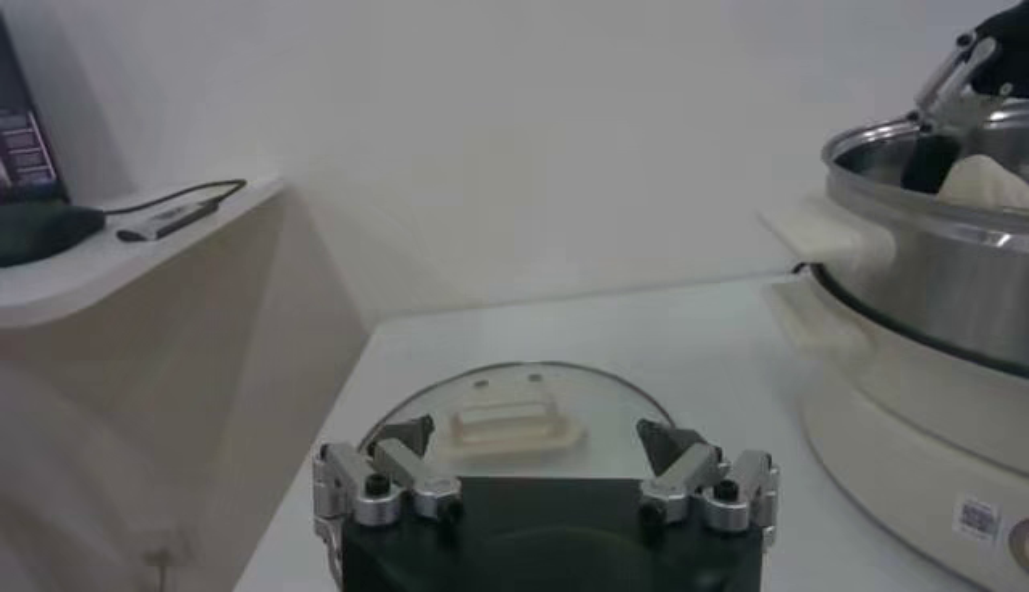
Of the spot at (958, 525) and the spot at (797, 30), the spot at (797, 30) is higher.
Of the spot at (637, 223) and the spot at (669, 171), the spot at (669, 171) is higher.
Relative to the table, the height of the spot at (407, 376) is 0.000 metres.
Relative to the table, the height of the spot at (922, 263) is 0.188 metres.
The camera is 0.317 metres above the table.
